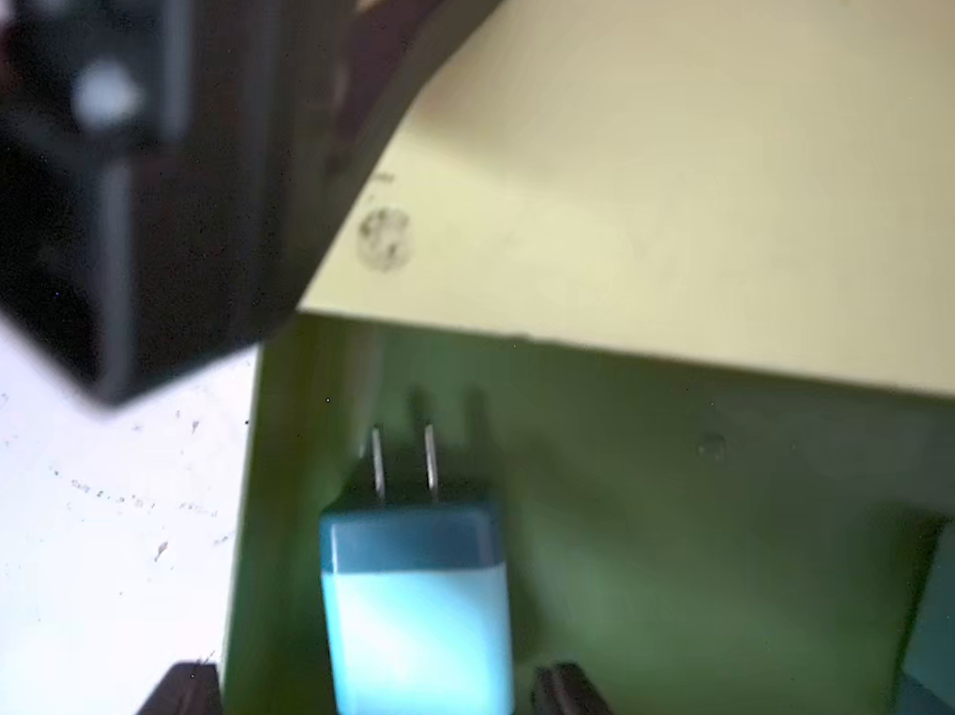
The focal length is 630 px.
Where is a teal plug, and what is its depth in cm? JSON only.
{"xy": [416, 618], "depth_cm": 13.9}
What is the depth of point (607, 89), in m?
0.098
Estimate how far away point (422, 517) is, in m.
0.141
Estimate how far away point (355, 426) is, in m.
0.167
